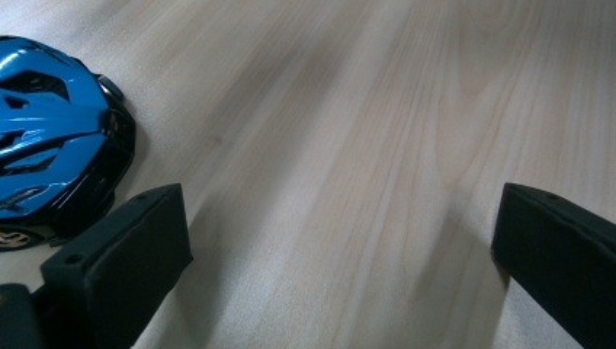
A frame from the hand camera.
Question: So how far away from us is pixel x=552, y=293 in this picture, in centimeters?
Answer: I'd say 7.3 cm.

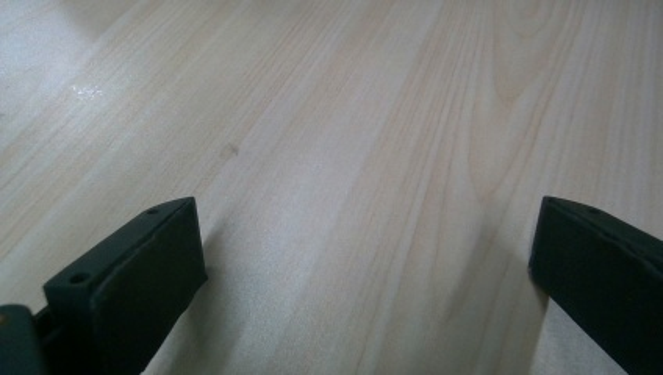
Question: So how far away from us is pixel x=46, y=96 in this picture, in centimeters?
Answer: I'd say 12.5 cm.

